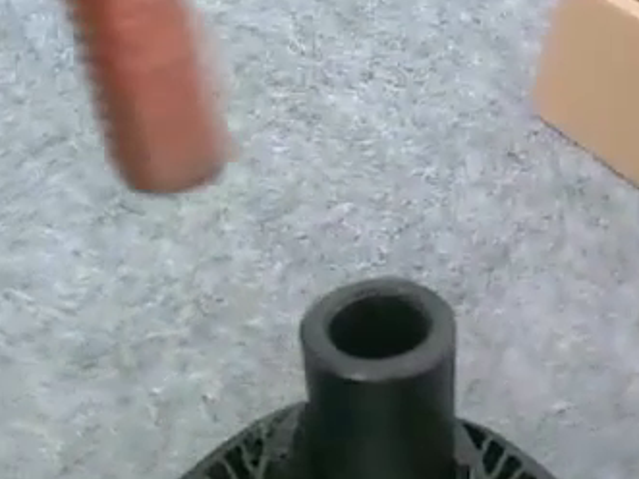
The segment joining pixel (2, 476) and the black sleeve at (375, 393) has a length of 184 millimeters.
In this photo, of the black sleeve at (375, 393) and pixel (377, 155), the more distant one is pixel (377, 155).
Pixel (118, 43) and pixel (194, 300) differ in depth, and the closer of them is pixel (118, 43).
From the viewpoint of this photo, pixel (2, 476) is 258 millimeters away.
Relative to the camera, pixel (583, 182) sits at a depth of 337 millimeters.
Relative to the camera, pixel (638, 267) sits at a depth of 311 millimeters.
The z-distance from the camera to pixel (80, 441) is 265 millimeters.
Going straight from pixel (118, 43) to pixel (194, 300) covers 214 millimeters.
